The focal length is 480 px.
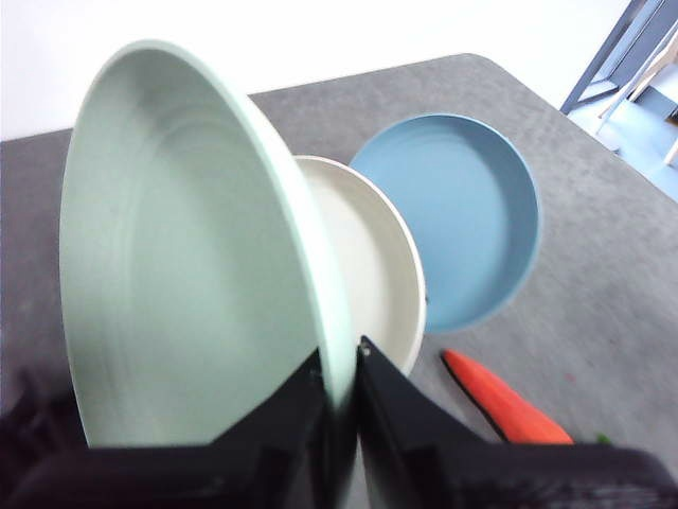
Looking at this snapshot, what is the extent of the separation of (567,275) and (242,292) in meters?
0.511

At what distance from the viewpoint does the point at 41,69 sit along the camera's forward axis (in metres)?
0.482

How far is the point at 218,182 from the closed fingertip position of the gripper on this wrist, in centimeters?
8.5

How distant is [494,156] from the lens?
16.54 inches

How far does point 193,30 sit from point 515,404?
523 mm

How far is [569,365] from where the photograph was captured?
50.4cm

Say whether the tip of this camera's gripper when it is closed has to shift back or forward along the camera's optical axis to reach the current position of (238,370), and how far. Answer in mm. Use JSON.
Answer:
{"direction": "forward", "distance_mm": 53}

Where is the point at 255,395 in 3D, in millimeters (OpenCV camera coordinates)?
(-34, 52, 180)

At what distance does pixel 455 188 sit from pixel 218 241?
30.4cm

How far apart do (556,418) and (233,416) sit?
0.380 m

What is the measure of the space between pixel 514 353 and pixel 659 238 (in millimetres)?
357

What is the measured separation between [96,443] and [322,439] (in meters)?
0.169

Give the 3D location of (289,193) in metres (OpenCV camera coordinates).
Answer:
(-0.012, -0.013, 0.099)

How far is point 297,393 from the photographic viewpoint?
0.096 meters

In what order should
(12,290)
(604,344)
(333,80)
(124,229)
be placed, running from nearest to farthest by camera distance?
(124,229) < (12,290) < (604,344) < (333,80)

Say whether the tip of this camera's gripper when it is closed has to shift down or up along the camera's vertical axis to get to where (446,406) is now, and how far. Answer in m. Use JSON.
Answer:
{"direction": "down", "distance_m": 0.112}

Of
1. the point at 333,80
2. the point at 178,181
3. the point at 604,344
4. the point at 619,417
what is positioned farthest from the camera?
the point at 333,80

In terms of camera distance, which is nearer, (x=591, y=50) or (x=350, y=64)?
(x=350, y=64)

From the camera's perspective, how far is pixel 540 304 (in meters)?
0.547

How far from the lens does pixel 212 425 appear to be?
194 millimetres

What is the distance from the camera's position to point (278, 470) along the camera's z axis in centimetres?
6.1

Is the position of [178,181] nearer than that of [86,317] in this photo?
Yes

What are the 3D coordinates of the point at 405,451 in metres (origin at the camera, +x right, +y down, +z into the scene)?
(0.008, 0.028, 0.070)

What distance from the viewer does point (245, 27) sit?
0.590m

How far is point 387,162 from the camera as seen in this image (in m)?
0.458

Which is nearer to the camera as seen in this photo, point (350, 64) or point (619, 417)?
point (619, 417)

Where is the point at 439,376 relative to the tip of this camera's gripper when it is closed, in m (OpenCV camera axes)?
(0.088, 0.089, 0.326)
